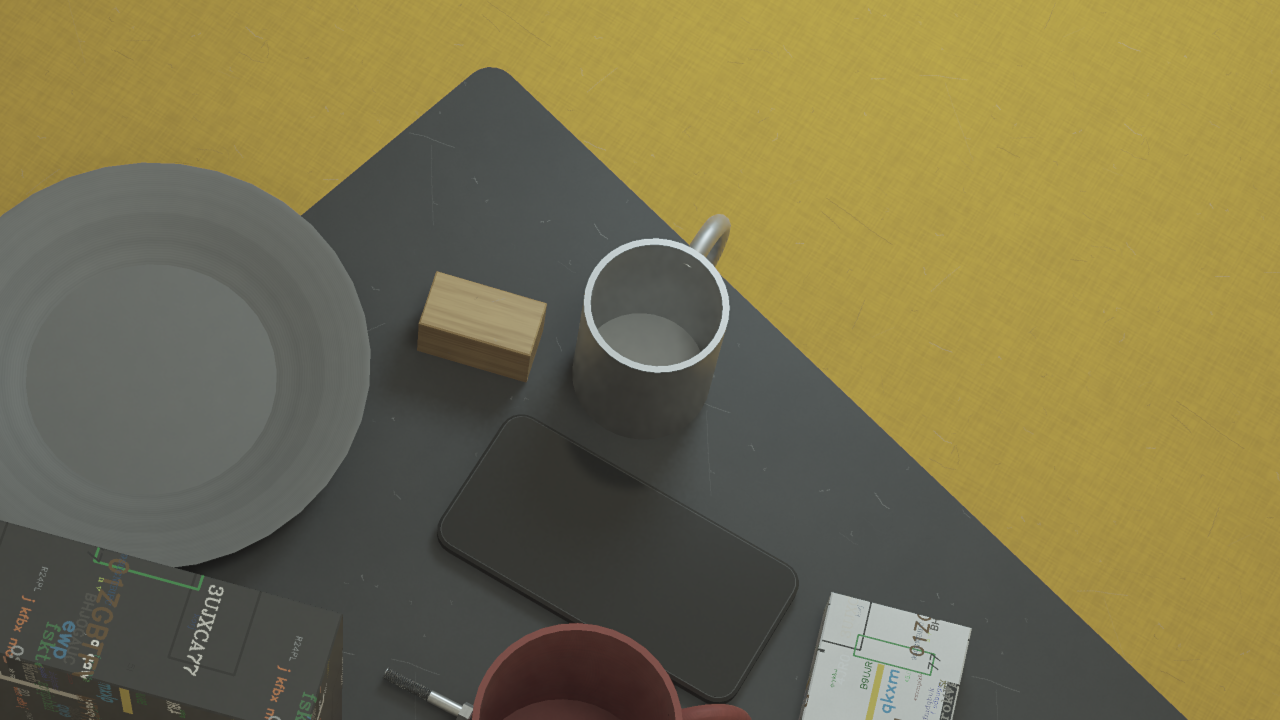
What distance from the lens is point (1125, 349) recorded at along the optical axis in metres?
1.690

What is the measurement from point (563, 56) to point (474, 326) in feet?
0.563

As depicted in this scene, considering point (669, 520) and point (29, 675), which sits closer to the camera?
point (29, 675)

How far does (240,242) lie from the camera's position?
1.659 meters

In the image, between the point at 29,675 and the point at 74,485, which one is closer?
the point at 29,675

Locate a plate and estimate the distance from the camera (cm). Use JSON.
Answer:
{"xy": [171, 362], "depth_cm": 164.1}

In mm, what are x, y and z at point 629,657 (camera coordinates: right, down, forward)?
(-5, 130, 1512)

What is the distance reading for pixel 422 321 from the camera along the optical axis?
1627 mm

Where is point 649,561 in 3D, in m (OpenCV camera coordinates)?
(0.004, 0.094, 1.618)

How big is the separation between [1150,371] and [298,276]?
0.415 meters

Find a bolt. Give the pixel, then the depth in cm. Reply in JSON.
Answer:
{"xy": [430, 695], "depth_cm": 158.5}

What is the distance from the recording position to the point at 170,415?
1631 millimetres

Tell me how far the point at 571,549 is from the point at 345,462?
11.5cm

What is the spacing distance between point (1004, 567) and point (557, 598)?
21.4 centimetres

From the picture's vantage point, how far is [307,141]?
169.6 cm

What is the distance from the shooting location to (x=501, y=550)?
63.56 inches

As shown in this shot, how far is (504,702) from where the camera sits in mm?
1561

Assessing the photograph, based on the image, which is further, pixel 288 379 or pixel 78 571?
pixel 288 379

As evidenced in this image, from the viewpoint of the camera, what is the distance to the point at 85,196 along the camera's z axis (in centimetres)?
165.3
